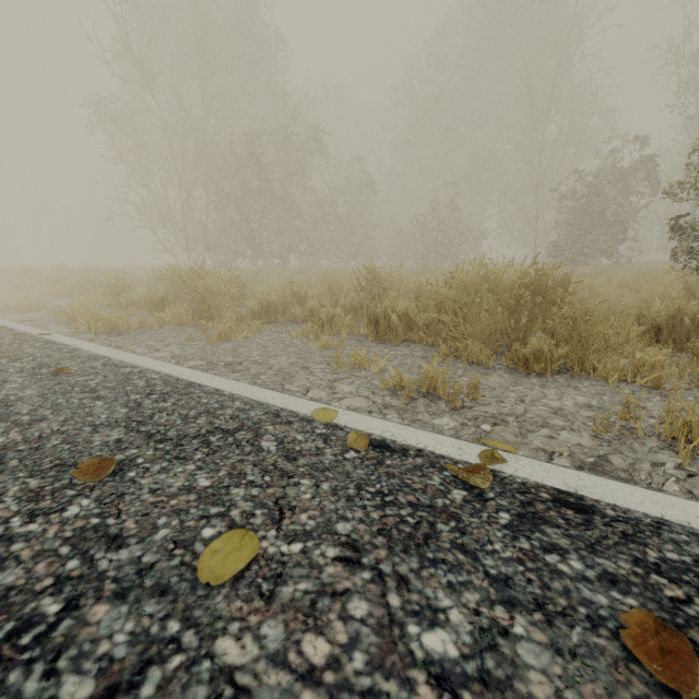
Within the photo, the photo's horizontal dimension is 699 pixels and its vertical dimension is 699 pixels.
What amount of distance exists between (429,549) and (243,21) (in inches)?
934

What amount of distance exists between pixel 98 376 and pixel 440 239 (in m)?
19.0

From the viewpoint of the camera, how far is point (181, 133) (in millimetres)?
11672

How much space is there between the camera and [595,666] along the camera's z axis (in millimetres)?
545

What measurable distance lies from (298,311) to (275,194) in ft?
44.4

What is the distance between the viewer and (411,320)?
360 centimetres

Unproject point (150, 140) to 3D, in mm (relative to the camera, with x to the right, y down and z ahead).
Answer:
(-10373, -10884, 18188)

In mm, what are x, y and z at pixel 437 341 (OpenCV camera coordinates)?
(828, -77, 3291)

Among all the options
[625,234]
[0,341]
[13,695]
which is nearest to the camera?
[13,695]

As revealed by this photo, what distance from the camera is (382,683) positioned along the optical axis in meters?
0.52

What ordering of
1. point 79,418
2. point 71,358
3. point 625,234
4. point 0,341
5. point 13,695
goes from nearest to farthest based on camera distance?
point 13,695, point 79,418, point 71,358, point 0,341, point 625,234

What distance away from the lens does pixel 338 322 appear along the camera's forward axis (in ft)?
12.7

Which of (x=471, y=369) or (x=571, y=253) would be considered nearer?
(x=471, y=369)

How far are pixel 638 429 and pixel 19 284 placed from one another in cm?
1373

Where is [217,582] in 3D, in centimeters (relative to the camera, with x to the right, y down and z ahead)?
(-25, 44, 66)

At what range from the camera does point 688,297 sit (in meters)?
4.23

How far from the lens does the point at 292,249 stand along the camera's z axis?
640 inches

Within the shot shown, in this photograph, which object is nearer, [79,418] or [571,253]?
[79,418]

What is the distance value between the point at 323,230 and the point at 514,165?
14.1 metres

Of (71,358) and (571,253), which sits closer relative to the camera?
(71,358)

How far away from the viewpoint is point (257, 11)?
18.1 meters

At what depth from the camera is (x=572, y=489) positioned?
101cm

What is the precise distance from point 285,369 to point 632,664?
2.32 metres
